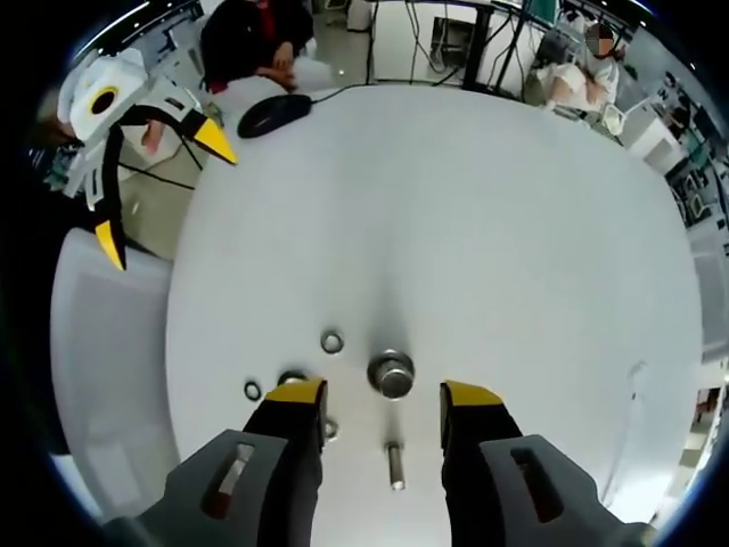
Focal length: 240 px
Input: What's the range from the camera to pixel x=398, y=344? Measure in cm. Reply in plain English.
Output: Seen from the camera, pixel x=398, y=344 lies at a depth of 19.0 cm.
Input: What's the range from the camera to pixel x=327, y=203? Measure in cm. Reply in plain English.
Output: Seen from the camera, pixel x=327, y=203 lies at a depth of 22.7 cm.
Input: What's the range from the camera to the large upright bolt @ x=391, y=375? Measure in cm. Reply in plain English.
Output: Seen from the camera, the large upright bolt @ x=391, y=375 lies at a depth of 12.1 cm.
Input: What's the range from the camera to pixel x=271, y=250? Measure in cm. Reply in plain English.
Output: Seen from the camera, pixel x=271, y=250 lies at a depth of 21.6 cm.
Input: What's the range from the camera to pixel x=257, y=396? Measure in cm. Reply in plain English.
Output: Seen from the camera, pixel x=257, y=396 lies at a depth of 18.0 cm.
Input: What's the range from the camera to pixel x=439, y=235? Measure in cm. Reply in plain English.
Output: Seen from the camera, pixel x=439, y=235 lies at a depth of 21.4 cm.
